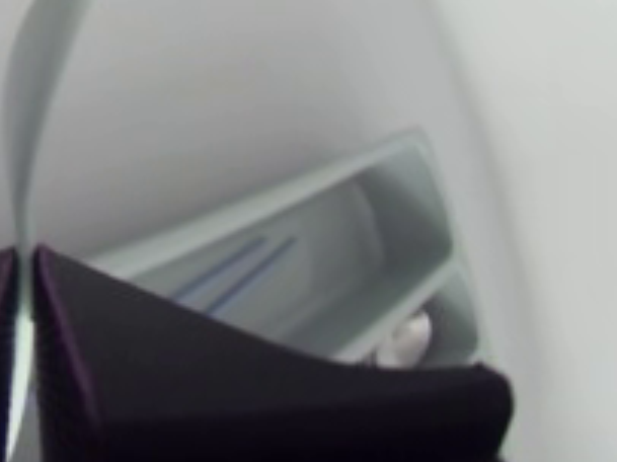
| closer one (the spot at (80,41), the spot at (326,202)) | the spot at (80,41) |
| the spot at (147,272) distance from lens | 30.5 centimetres |
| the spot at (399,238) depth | 45.9 centimetres |
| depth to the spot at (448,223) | 44.3 centimetres |
